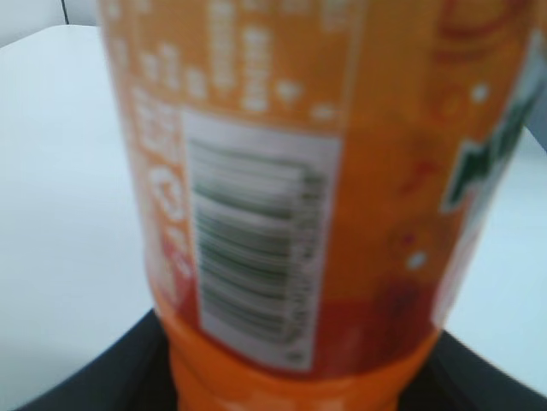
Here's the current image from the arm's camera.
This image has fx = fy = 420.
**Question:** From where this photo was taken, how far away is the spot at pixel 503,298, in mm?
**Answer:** 226 mm

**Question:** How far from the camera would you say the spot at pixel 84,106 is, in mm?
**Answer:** 372 mm

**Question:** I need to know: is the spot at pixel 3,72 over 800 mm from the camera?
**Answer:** no

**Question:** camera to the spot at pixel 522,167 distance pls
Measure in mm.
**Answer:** 337 mm

